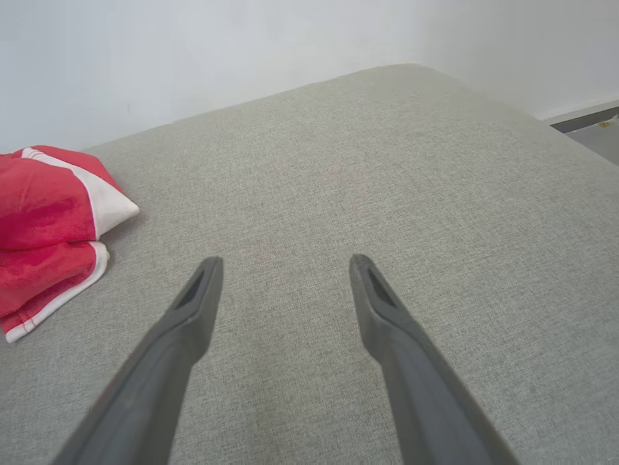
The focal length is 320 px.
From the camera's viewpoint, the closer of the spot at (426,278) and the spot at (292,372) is the spot at (292,372).
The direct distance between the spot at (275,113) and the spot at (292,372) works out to 31.1 cm.
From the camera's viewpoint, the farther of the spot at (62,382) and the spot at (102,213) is the spot at (102,213).
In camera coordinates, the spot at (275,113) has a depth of 38.4 cm.
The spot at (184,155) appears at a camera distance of 33.0 cm.
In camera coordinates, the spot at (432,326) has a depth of 16.8 cm.
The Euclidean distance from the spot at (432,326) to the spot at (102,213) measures 23.4 cm.
